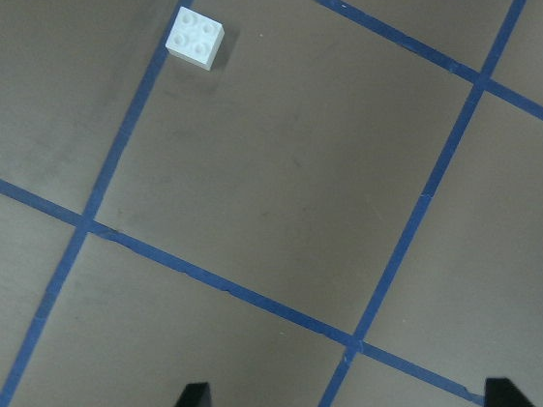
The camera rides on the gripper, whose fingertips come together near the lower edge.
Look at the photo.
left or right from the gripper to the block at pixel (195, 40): left
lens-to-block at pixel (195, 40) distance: 13.0in
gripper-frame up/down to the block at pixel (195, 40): up: 7.2in
